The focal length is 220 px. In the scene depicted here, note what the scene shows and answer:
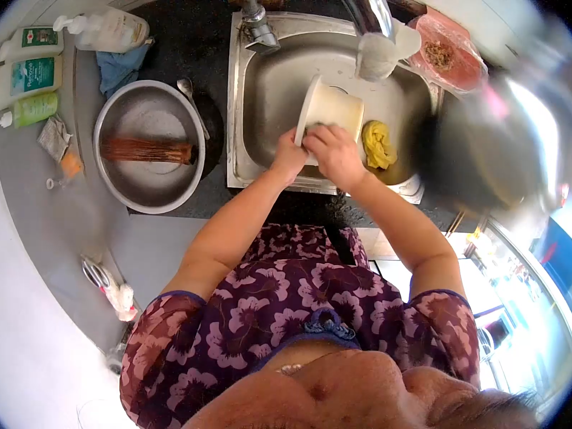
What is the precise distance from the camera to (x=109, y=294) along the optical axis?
0.49 meters

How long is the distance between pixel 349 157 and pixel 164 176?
40.5 cm

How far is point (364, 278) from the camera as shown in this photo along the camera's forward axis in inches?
10.17

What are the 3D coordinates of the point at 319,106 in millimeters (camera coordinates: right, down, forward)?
(66, -203, 378)

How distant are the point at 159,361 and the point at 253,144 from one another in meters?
0.54

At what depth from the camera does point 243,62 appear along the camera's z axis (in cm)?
37.4

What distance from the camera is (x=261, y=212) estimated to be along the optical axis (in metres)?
0.39

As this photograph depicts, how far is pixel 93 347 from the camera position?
0.39m

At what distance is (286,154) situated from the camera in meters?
0.38

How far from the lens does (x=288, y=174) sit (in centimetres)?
39.6

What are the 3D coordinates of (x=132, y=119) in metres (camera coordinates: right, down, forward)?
(-0.383, -0.244, 0.419)

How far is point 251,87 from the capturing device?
1.694ft

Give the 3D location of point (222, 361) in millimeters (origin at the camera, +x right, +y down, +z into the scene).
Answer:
(-57, 137, 165)

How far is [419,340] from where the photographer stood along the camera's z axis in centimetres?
15.5
